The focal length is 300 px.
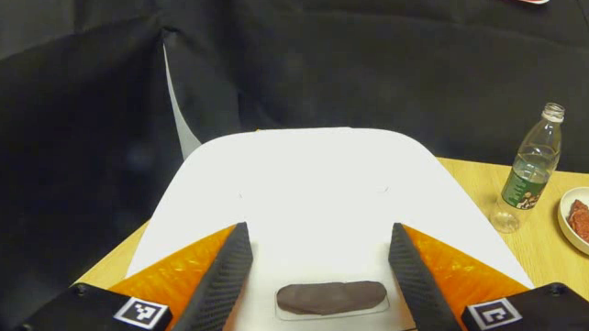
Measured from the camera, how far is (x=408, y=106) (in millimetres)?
569

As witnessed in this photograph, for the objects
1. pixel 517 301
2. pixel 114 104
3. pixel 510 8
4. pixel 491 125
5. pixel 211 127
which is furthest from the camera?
pixel 211 127

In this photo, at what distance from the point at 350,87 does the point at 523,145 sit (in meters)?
0.39

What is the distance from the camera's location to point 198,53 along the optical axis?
2.477ft

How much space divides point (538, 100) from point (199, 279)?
0.63 m

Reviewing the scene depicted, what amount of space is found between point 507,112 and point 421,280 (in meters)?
0.55

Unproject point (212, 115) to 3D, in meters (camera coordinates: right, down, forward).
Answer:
(-0.259, -0.169, 0.882)

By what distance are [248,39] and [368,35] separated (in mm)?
299

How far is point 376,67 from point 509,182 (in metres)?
0.36

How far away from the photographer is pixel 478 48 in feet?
1.39

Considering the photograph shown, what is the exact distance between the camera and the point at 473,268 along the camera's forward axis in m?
0.10

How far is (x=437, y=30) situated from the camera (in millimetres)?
444

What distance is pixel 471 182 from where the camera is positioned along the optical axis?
469mm

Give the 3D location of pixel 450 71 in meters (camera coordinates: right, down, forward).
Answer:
(0.302, -0.198, 0.479)

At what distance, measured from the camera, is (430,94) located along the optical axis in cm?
52.9

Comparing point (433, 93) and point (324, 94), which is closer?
point (433, 93)

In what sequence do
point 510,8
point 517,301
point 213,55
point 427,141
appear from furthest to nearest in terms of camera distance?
point 213,55, point 427,141, point 510,8, point 517,301

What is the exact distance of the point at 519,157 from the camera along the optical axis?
0.31 metres

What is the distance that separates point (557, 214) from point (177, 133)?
1.04 m

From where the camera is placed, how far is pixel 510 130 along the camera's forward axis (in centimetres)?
48.4

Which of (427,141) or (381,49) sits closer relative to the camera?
(381,49)

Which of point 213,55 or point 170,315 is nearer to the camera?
point 170,315

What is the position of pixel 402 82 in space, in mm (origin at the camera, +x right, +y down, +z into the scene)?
(219, -186, 543)
